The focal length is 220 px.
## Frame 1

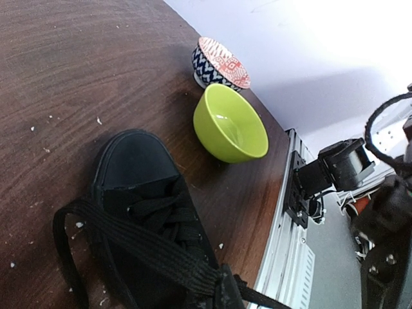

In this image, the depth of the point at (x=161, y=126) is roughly 0.245 m.
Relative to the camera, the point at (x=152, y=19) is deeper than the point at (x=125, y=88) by 0.126 m.
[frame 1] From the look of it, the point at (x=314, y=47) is 0.456 m from the camera.
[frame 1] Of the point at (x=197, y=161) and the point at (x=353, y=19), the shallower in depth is the point at (x=197, y=161).
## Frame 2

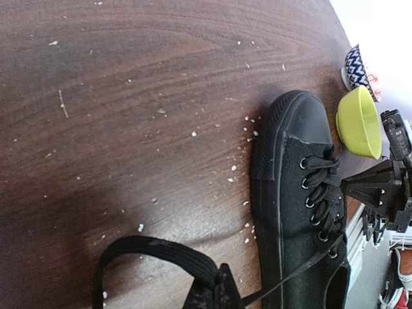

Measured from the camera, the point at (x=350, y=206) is 0.299 m away.
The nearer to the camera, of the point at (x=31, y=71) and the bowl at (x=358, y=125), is the point at (x=31, y=71).
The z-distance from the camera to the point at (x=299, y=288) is 0.150 m.
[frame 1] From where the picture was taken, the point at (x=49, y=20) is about 0.188 m away.
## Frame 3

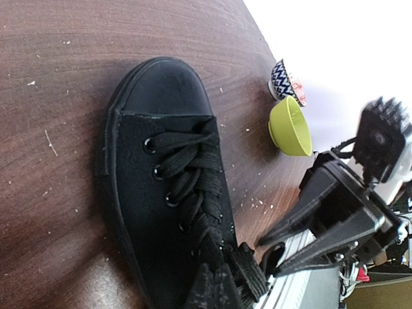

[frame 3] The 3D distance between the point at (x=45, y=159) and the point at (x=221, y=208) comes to 0.114 m.
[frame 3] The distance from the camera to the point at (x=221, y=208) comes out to 0.133 m.
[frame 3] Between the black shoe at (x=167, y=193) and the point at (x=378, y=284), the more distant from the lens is the point at (x=378, y=284).
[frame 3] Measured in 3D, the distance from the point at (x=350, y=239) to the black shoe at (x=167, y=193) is 0.126 m.
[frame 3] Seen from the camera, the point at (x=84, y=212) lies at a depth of 0.116 m.
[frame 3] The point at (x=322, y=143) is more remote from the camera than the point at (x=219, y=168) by 0.510 m.
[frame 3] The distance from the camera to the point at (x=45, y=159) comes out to 0.104 m.
